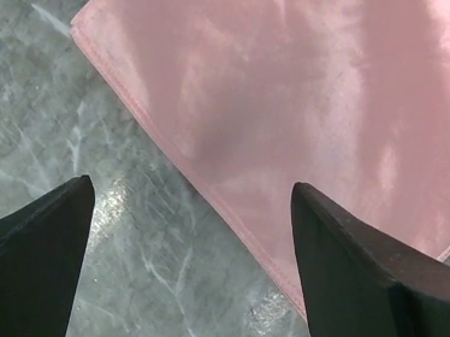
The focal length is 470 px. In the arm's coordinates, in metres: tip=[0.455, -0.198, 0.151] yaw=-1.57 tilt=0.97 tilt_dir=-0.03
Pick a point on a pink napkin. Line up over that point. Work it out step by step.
Pink napkin: at (345, 35)
Going straight down, the gripper lands at: (189, 185)
Offset right in the picture ~ 0.095 m
Offset up in the picture ~ 0.094 m
Picture right, in the arm's axes = (cos(yaw), sin(yaw)) = (cos(-1.57), sin(-1.57)) = (0.001, -1.000)
Picture up, in the arm's axes = (-sin(yaw), cos(yaw)) = (1.000, 0.001)
Move = offset right * picture right + offset up * picture up = 0.095 * (0.001, -1.000) + 0.094 * (1.000, 0.001) = (0.094, -0.095) m
New position = tip + move = (0.455, -0.198) + (0.094, -0.095) = (0.549, -0.293) m
Length of the move = sqrt(0.094**2 + (-0.095)**2) = 0.134 m
Lined up to begin with (within 0.02 m)? 0.134 >= 0.02, so no
